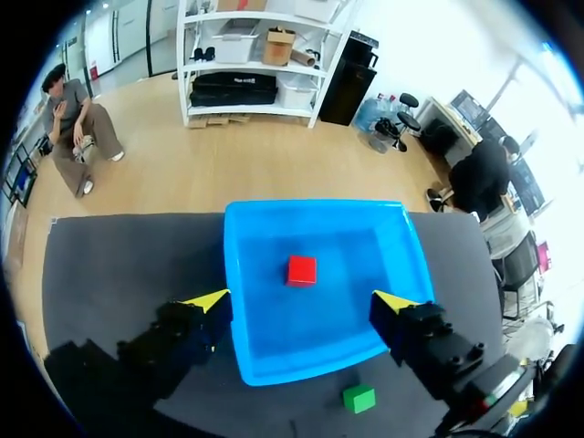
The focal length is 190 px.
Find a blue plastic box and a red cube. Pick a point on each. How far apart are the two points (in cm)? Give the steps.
Blue plastic box: at (310, 209), depth ≈ 20.1 cm
Red cube: at (300, 269), depth ≈ 20.3 cm
Difference in the image plane ≈ 6.5 cm
Depth difference = 20.3 - 20.1 = 0.2 cm
Distance = √(difference in the image plane² + depth difference²) = √(6.5² + 0.2²) = 6.5 cm
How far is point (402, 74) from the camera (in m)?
1.33
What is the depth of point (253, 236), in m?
0.22
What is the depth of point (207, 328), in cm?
7.3
